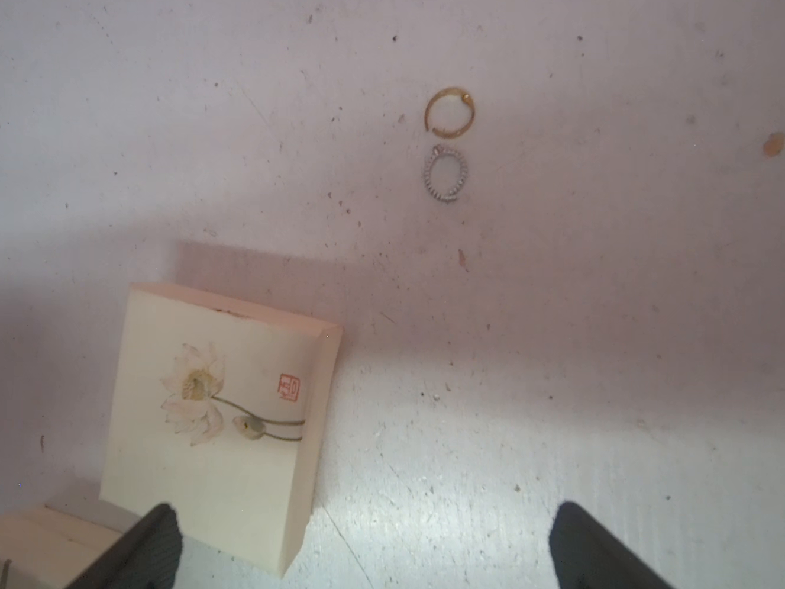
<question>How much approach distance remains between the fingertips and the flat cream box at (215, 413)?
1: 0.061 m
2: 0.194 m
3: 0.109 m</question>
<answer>1</answer>
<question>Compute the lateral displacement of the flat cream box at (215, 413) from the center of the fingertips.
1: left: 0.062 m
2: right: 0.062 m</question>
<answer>1</answer>
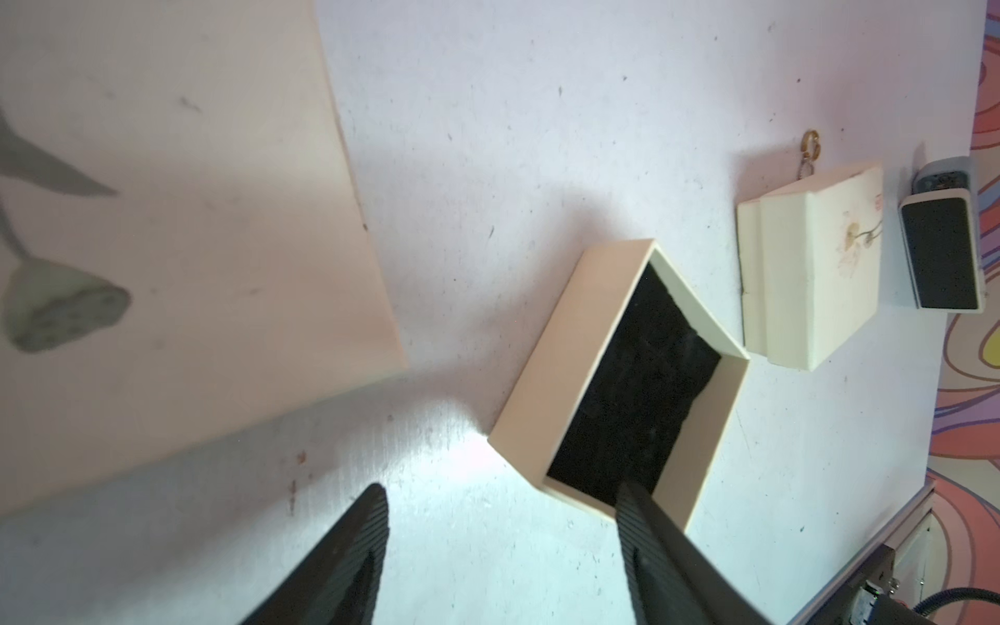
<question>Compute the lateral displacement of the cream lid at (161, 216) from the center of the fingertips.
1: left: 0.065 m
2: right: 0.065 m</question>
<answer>1</answer>
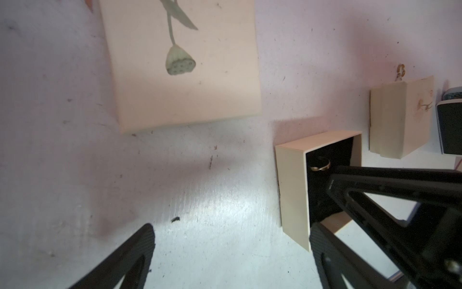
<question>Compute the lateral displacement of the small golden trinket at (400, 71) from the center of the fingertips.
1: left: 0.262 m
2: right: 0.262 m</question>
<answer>2</answer>
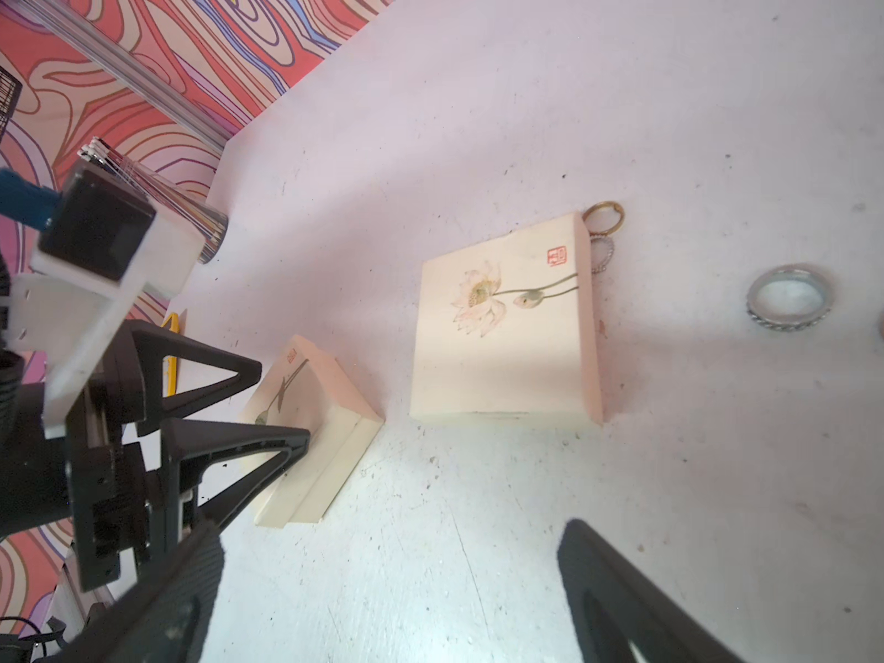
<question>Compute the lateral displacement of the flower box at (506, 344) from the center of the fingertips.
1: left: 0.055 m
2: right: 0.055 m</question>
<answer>2</answer>
